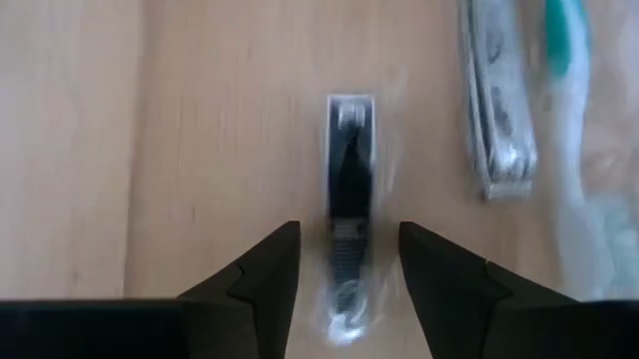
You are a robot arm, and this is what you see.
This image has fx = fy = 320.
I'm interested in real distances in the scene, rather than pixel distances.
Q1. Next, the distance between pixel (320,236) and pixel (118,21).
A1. approximately 10.8 centimeters

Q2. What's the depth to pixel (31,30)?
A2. approximately 11.7 centimeters

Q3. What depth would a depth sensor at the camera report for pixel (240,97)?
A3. approximately 11.6 centimeters

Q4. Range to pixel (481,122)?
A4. approximately 10.9 centimeters

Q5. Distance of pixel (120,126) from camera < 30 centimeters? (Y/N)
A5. Y

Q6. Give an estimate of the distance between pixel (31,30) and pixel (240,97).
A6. approximately 8.1 centimeters

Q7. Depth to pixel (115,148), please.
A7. approximately 11.6 centimeters

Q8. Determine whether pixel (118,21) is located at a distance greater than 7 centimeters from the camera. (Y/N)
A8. Y

